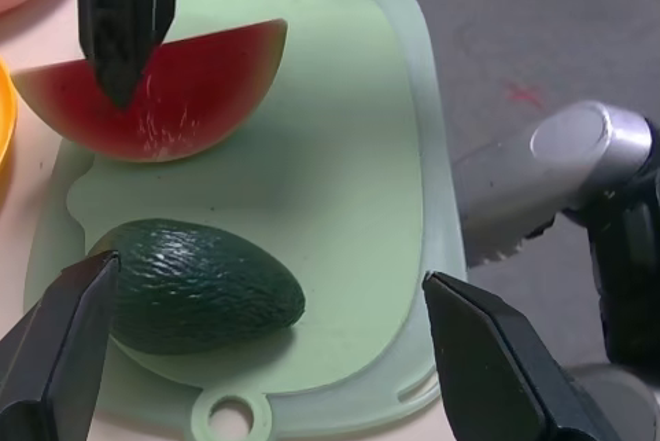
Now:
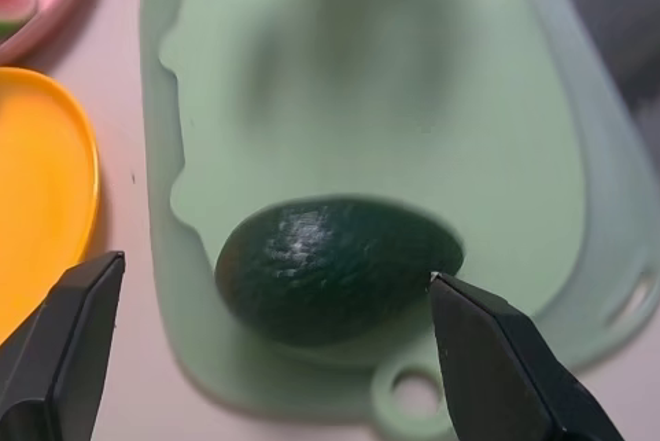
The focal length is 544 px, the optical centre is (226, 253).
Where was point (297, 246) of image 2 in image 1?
[159, 256]
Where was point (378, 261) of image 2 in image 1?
[225, 289]
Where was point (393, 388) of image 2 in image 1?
[212, 411]
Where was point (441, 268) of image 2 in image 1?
[278, 313]
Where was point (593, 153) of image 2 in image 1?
[430, 260]
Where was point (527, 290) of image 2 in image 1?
[349, 352]
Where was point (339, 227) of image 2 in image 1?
[201, 251]
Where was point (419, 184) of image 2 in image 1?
[288, 245]
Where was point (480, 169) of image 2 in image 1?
[341, 247]
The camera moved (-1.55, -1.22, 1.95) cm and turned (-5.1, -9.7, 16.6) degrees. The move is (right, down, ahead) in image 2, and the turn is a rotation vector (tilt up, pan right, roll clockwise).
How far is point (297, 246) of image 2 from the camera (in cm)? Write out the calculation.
Same point in image 1: (159, 256)
Lens distortion: small
With the camera's turn undone = (159, 256) rotated by (5.1, 9.7, -16.6) degrees = (247, 214)
Shift in x = 247 − 297 = -50 px
Pixels from centre = 247 − 226 = 21 px
Depth = (focal length × move right − pixels from centre × move ahead) / shift = (544 × (-1.55) − 21 × 1.95) / (-50) = (-843.2 − 40.95) / (-50) = -884.15 / (-50) = 17.7 cm
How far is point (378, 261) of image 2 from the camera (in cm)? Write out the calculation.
Same point in image 1: (225, 289)
Lens distortion: small
With the camera's turn undone = (225, 289) rotated by (5.1, 9.7, -16.6) degrees = (320, 227)
Shift in x = 320 − 378 = -58 px
Pixels from centre = 320 − 226 = 94 px
Depth = (focal length × move right − pixels from centre × move ahead) / shift = (544 × (-1.55) − 94 × 1.95) / (-58) = (-843.2 − 183.3) / (-58) = -1026.5 / (-58) = 17.7 cm
